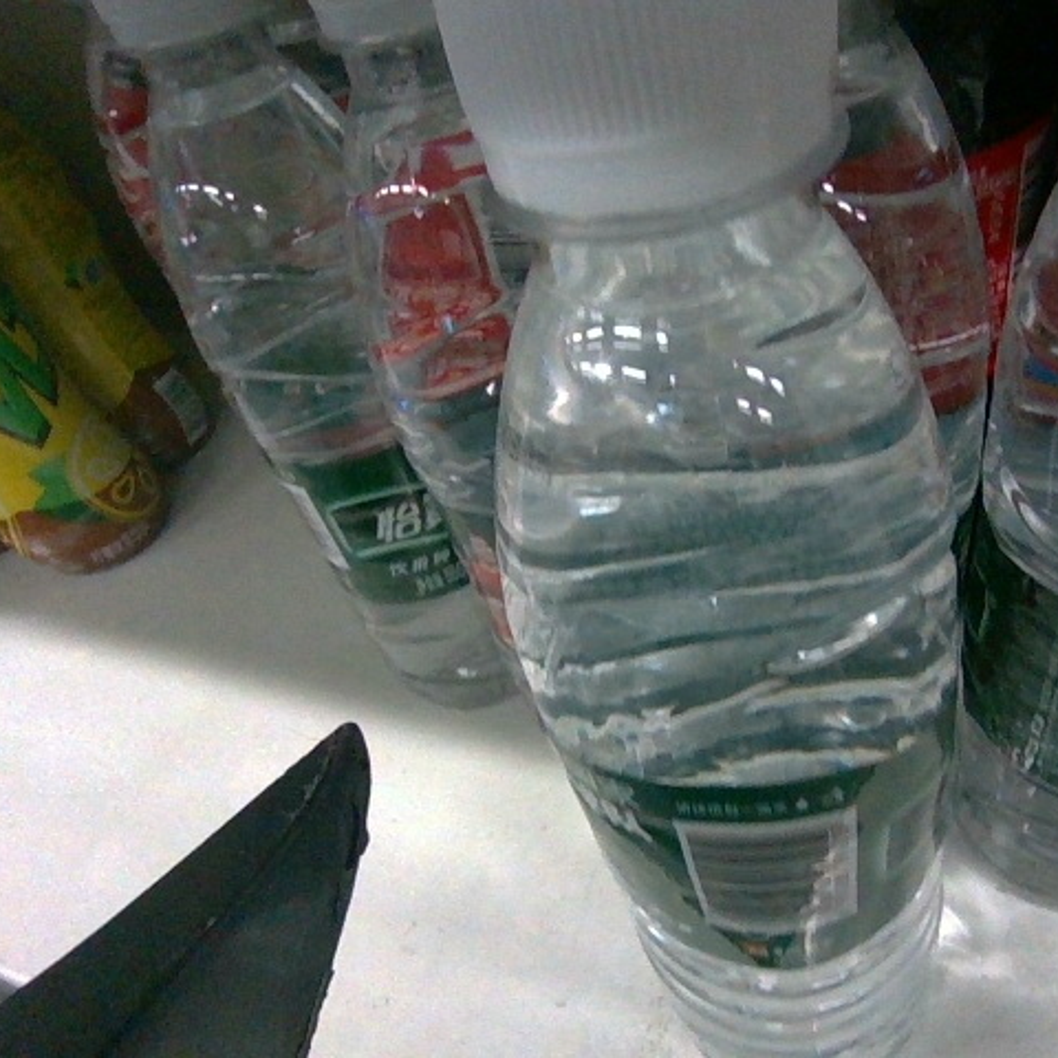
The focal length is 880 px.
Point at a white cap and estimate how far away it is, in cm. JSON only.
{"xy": [611, 109], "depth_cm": 6.3}
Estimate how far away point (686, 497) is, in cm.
8.5
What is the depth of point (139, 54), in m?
0.177
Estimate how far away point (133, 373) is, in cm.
40.3
